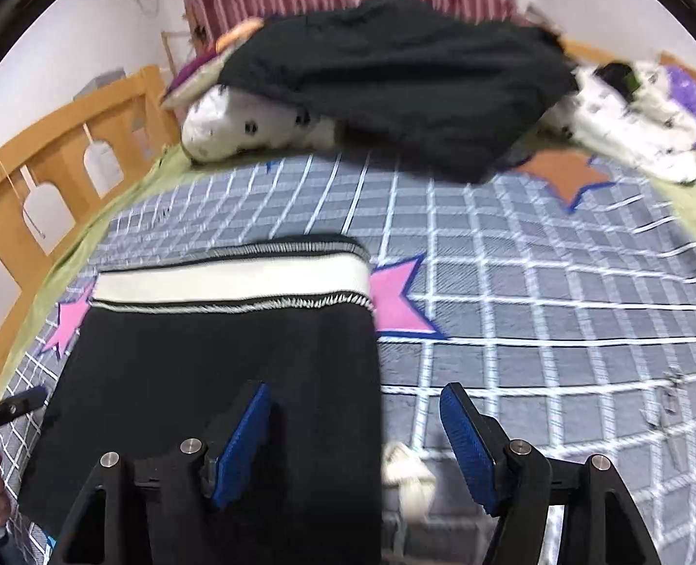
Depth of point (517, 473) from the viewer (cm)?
5.7 cm
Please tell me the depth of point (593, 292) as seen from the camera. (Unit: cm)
19.1 cm
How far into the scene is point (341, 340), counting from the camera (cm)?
15.0 cm
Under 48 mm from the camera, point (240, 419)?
nope
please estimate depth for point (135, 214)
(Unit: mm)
476 mm
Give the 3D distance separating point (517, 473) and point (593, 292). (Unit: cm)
21.6 cm
